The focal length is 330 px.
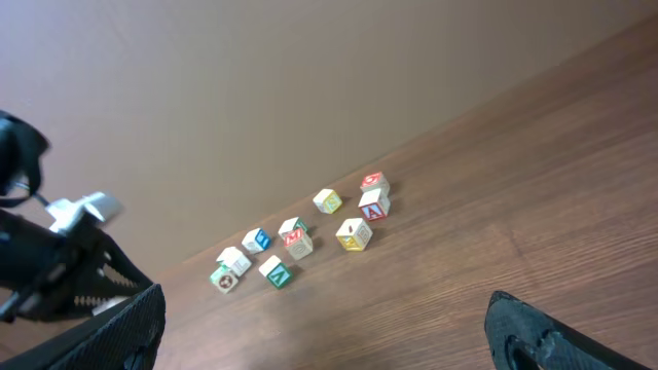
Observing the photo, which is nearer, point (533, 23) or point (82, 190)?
point (533, 23)

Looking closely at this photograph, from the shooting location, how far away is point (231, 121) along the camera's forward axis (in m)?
0.608

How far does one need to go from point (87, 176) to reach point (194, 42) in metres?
0.378

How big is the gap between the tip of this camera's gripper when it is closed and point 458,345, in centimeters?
21.3

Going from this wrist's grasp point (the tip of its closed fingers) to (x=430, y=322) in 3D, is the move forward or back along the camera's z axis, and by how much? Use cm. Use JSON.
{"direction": "forward", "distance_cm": 19.3}

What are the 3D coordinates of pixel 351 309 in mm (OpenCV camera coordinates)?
(27, 133, 352)

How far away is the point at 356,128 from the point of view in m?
0.600

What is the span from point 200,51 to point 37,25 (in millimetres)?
270

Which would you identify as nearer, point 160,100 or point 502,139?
point 502,139

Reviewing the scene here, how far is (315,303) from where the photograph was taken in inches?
15.40

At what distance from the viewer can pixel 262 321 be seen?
42.1 cm

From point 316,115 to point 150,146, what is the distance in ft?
1.080

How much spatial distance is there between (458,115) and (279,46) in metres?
0.324

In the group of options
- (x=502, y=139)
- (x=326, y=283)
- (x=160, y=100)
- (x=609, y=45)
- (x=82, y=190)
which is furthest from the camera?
(x=82, y=190)

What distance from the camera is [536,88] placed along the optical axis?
1.652 ft

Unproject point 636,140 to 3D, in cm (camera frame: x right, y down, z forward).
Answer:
(30.1, -4.3, 32.0)

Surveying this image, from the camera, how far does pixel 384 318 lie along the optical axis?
0.320m

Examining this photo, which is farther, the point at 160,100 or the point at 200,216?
the point at 200,216

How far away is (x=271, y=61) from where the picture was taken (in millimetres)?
553

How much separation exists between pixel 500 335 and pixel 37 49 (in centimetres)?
76.8

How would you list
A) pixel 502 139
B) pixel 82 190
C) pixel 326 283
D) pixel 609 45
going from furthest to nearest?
pixel 82 190, pixel 609 45, pixel 502 139, pixel 326 283

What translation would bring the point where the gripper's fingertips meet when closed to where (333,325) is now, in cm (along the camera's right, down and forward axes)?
(0.8, 11.3, 25.4)

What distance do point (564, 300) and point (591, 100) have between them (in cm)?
29.6

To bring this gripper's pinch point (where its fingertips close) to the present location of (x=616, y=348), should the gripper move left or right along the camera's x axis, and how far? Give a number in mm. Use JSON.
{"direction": "right", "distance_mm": 178}

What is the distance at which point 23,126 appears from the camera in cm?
29.0

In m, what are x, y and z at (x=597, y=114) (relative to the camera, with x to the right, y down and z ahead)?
(0.313, -0.080, 0.379)

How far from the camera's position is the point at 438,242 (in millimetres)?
361
